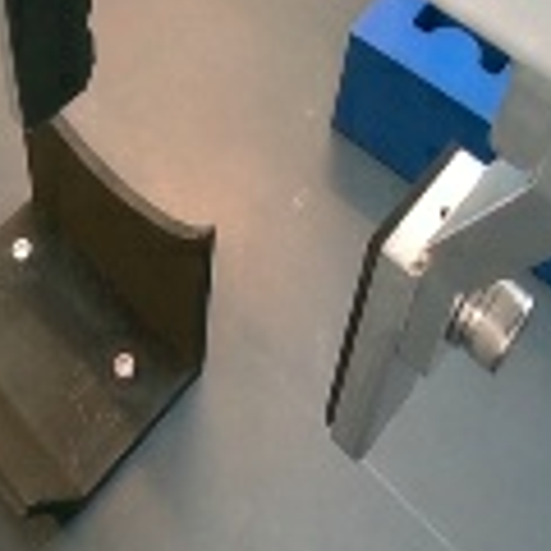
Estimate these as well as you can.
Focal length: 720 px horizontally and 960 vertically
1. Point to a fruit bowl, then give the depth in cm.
no fruit bowl in view
2. Do you have the fixture in sight? Reply YES or NO.
YES
